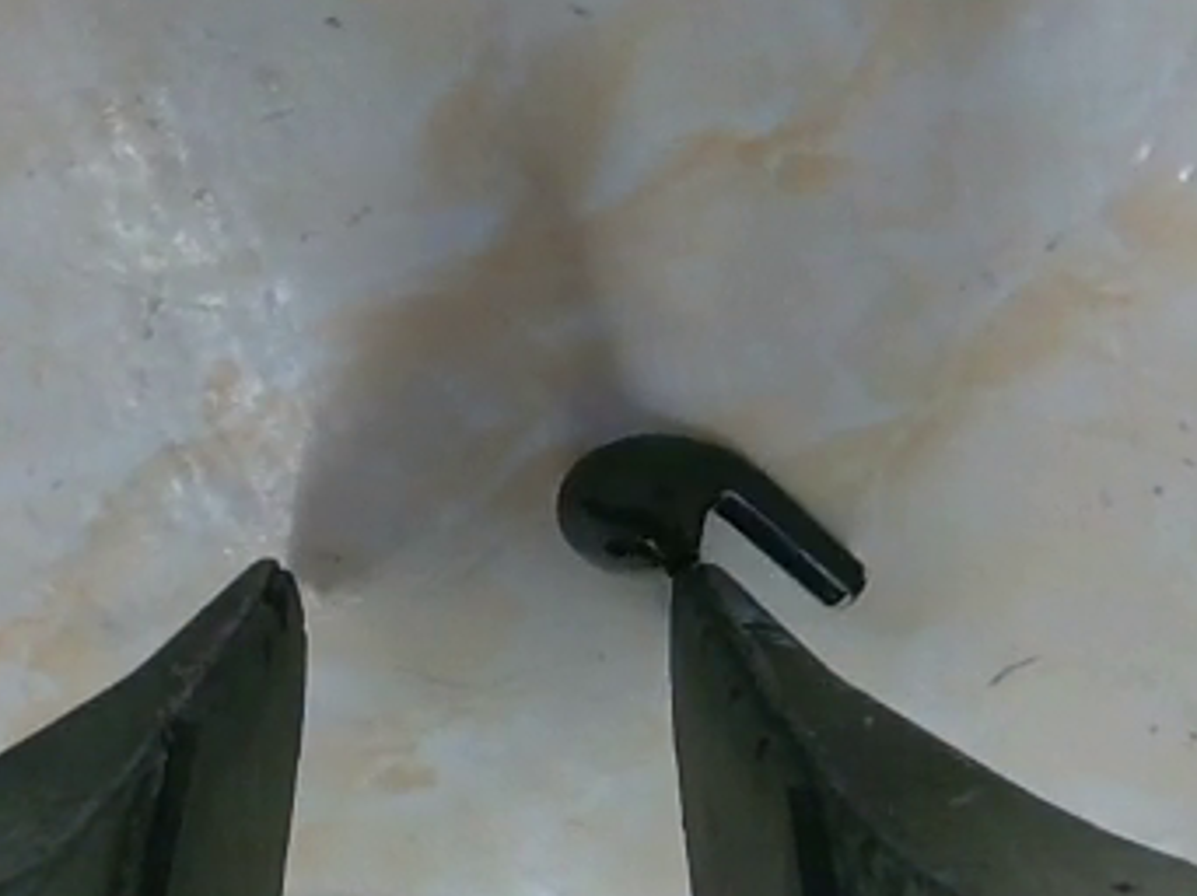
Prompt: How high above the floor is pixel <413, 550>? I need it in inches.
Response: 0.0

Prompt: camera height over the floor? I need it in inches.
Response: 5.1

